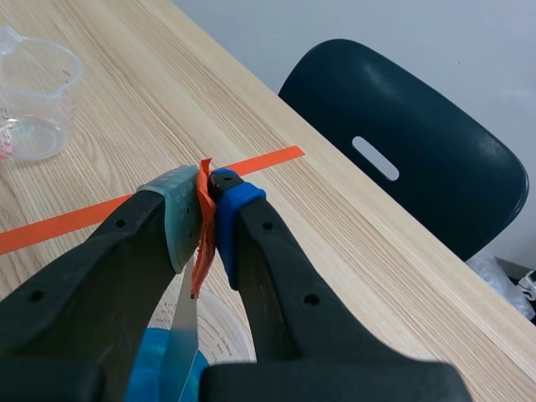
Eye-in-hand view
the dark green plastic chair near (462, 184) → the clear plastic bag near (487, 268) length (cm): 108.8
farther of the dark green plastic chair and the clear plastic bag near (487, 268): clear plastic bag
